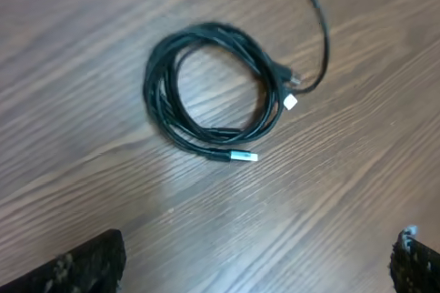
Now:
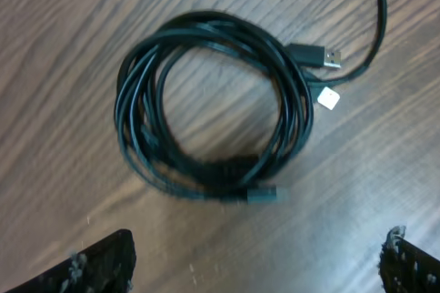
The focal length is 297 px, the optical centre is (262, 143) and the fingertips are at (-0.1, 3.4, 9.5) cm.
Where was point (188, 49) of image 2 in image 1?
[203, 46]
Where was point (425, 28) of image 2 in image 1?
[344, 76]
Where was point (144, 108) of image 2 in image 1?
[164, 79]
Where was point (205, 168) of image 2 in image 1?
[202, 130]
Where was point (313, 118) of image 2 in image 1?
[280, 111]
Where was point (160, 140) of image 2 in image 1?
[172, 104]
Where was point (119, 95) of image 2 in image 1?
[153, 64]
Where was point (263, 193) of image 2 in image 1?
[243, 154]
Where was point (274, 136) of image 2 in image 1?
[255, 116]
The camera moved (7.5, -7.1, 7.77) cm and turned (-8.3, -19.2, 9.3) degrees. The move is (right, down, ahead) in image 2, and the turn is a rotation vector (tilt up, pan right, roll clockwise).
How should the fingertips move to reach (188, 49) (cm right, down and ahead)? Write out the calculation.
In image 1: (203, 46)
Lens distortion: small
Corrected for the turn = (203, 46) rotated by (8.3, 19.2, -9.3) degrees = (284, 1)
Parallax in x = 284 − 188 = 96 px
Pixels from centre = 284 − 262 = 22 px
Depth = (focal length × move right − pixels from centre × move ahead) / parallax = (297 × 7.5 − 22 × 7.77) / 96 = (2227.5 − 170.94) / 96 = 2056.56 / 96 = 21.4 cm
Right of the camera = (x − centre x) × depth / focal length = (188 − 262) × 21.4 / 297 = -5.3 cm
Down from the camera = (y − centre y) × depth / focal length = (49 − 143) × 21.4 / 297 = -6.8 cm
From the fingertips = (right, down, depth) − fingertips = (-5.3, -6.8, 21.4) − (-0.1, 3.4, 9.5) = (-5.2, -10.2, 11.9) cm
Between the fingers? no
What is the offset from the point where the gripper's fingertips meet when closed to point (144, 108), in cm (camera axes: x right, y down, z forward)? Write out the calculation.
In image 1: (164, 79)
Lens distortion: small
Corrected for the turn = (164, 79) rotated by (8.3, 19.2, -9.3) degrees = (253, 46)
Parallax in x = 253 − 144 = 109 px
Pixels from centre = 253 − 262 = -9 px
Depth = (focal length × move right − pixels from centre × move ahead) / parallax = (297 × 7.5 − (-9) × 7.77) / 109 = (2227.5 − (-69.93)) / 109 = 2297.43 / 109 = 21.1 cm
Right of the camera = (x − centre x) × depth / focal length = (144 − 262) × 21.1 / 297 = -8.4 cm
Down from the camera = (y − centre y) × depth / focal length = (108 − 143) × 21.1 / 297 = -2.5 cm
From the fingertips = (right, down, depth) − fingertips = (-8.4, -2.5, 21.1) − (-0.1, 3.4, 9.5) = (-8.3, -5.9, 11.6) cm
Between the fingers? no
